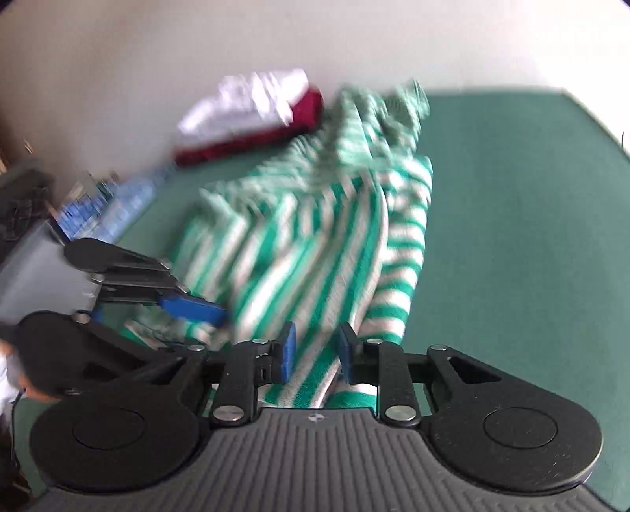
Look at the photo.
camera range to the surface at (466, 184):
325 millimetres
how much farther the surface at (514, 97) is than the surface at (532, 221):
151 millimetres
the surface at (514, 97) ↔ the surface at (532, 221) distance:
341 millimetres
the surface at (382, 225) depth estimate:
242 millimetres
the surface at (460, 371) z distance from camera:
75 millimetres
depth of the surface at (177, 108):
653 millimetres
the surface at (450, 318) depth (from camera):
209 millimetres
